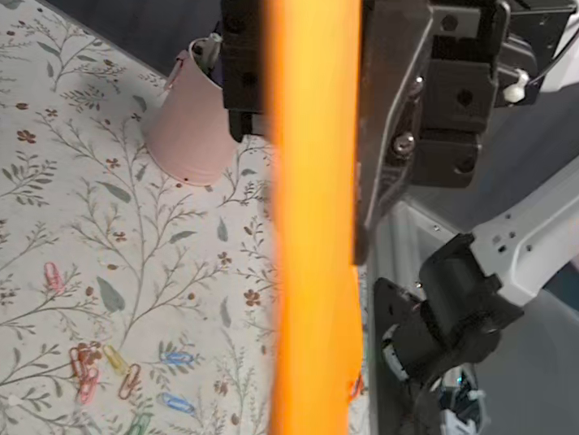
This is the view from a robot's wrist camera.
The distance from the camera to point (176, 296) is 48cm.
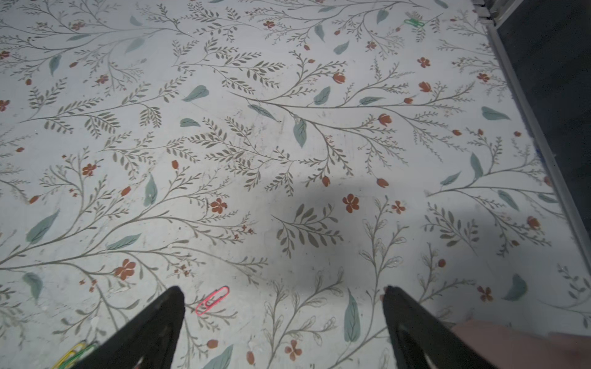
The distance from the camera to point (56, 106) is 23cm.
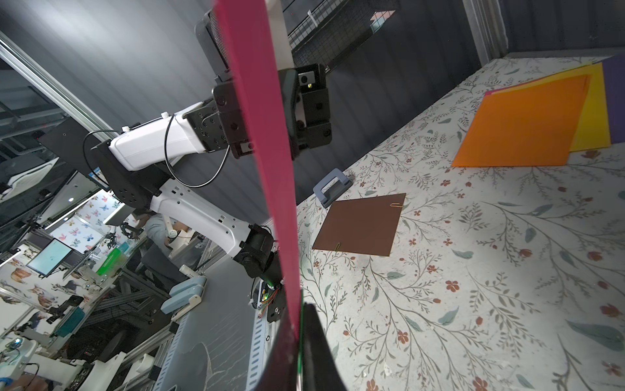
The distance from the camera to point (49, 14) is 54cm.
